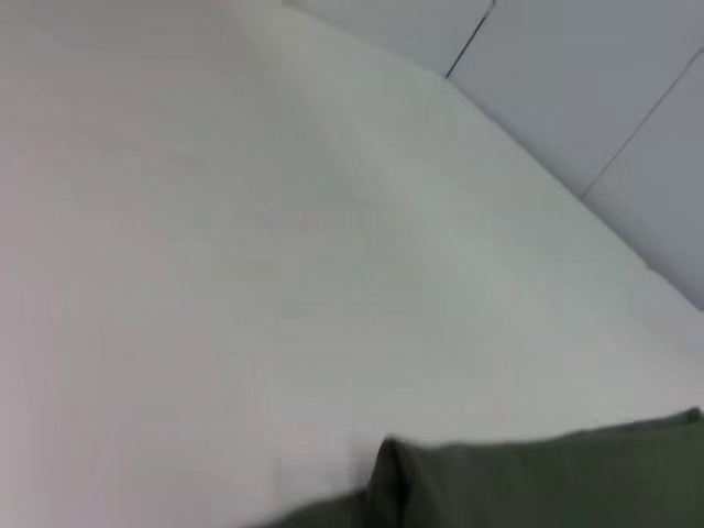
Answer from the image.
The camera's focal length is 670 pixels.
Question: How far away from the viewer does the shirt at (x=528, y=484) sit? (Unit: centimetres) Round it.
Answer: ~38 cm

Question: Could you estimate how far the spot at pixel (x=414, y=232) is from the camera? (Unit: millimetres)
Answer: ~623 mm

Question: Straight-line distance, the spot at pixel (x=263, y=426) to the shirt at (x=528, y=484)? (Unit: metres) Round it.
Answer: ~0.16 m

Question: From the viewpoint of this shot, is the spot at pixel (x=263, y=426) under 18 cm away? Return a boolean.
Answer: false

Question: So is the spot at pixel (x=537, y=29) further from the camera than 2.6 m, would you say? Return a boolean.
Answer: false

